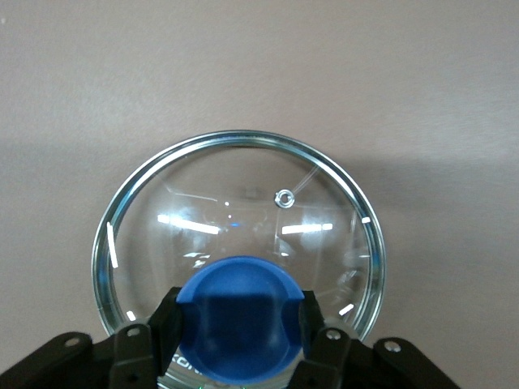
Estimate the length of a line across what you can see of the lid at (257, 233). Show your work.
Physical size ≈ 16.3 cm
Opposite edges: (98, 230), (381, 236)
Apparent size = √((381 − 98)² + (236 − 230)²) = 283 px
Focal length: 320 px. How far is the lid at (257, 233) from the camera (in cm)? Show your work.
Distance from the camera = focal length × physical size ÷ apparent size = 320 × 16.3 ÷ 283 = 18.4 cm
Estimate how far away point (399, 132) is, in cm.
19.3
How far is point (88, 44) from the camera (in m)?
0.185
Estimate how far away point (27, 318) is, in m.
0.210
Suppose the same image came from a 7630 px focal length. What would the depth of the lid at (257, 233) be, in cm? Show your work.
Distance from the camera = focal length × physical size ÷ apparent size = 7630 × 16.3 ÷ 283 = 439.5 cm
